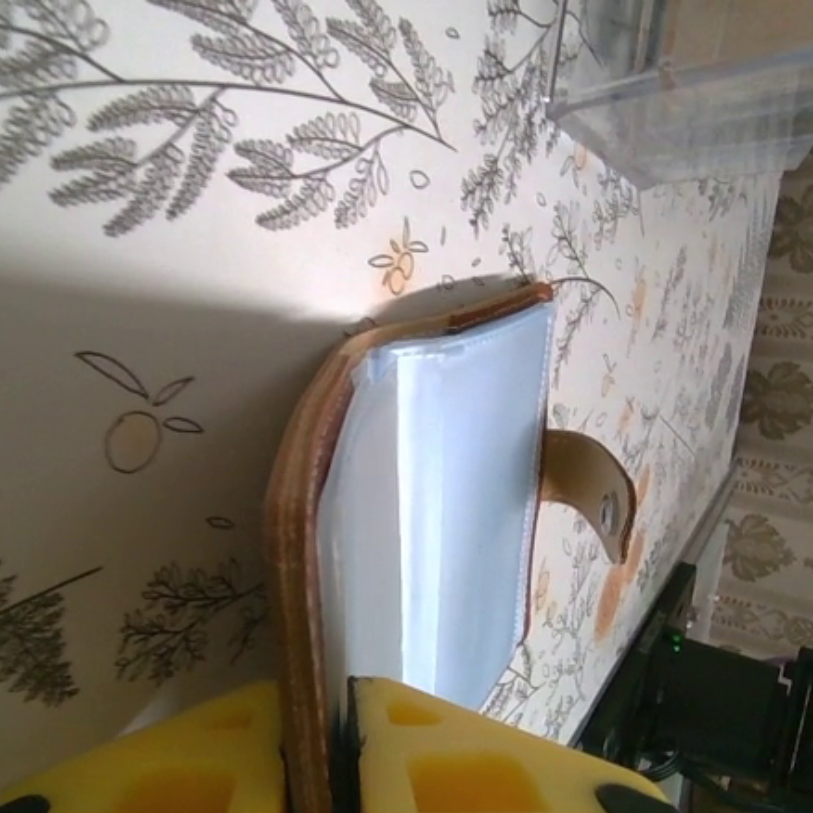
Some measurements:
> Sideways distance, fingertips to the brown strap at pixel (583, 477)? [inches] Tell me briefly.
Something like 2.8 inches to the right.
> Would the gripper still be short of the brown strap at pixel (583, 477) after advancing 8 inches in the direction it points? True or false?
false
